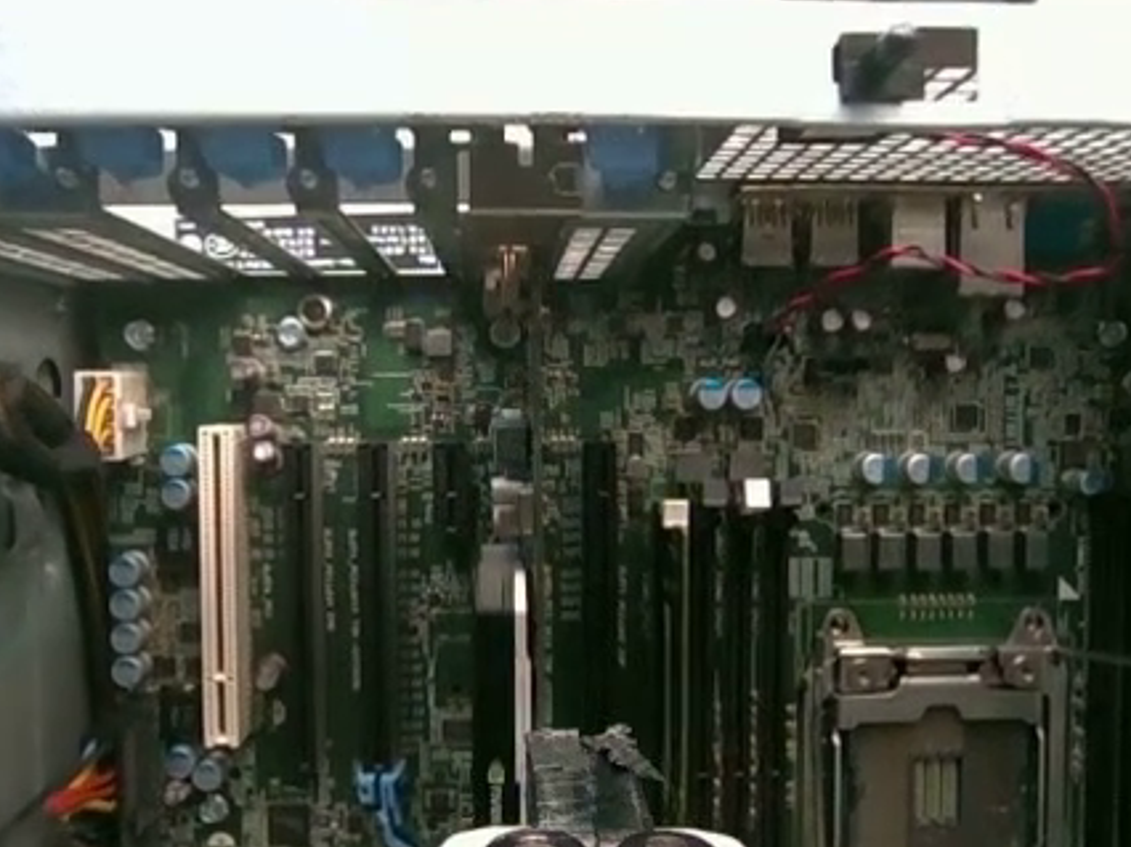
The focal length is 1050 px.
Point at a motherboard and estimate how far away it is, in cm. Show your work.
Position in the image: (739, 516)
Opposite edges: (115, 553), (1089, 553)
Size in the image = 1089 − 115 = 974 px
Actual size ≈ 27.2 cm
Distance = focal length × actual size / size in the image = 1050 × 27.2 / 974 = 29.3 cm
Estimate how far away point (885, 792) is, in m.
0.293
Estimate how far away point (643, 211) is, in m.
0.180
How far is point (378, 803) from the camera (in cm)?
28.2
